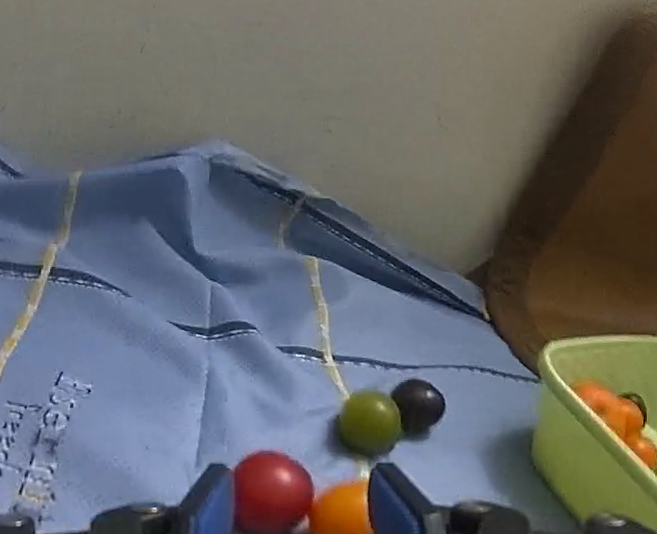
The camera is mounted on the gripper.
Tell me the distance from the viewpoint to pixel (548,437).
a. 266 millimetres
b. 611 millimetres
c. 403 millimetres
a
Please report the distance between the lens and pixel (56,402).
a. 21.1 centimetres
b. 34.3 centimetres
a
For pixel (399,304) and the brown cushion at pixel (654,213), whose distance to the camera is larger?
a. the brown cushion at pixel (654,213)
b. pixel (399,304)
a
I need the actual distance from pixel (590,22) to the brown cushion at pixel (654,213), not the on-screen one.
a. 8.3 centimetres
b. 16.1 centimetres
b
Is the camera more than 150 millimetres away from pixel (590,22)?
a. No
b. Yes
b
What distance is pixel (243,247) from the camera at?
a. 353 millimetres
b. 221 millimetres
a
